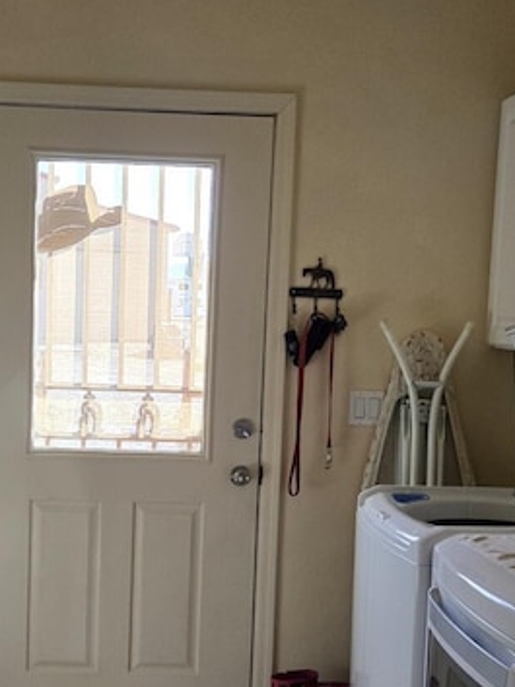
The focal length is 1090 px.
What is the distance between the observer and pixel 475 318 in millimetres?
3505

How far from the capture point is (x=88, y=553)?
338 centimetres

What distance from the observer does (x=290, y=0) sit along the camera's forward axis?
11.1 ft

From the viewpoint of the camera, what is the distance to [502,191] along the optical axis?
3403 millimetres

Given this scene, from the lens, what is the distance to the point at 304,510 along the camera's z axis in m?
3.46

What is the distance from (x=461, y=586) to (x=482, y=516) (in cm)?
74

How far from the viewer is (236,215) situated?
3.38 meters

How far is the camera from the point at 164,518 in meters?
3.40

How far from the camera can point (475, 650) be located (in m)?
2.07

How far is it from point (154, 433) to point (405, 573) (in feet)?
3.65

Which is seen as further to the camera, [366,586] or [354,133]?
[354,133]

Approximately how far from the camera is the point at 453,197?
348 centimetres

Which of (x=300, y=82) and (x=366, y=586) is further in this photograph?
(x=300, y=82)

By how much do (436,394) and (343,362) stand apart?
12.7 inches

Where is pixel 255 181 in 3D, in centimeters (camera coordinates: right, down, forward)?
(-1, -49, 339)

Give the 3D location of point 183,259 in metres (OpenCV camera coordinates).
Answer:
(-0.23, -0.25, 3.36)

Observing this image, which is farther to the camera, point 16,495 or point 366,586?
point 16,495

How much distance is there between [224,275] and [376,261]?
477mm

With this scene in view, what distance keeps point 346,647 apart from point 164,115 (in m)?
1.77

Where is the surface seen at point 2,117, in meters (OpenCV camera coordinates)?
(-0.77, -0.67, 3.29)

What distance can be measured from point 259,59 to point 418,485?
137cm
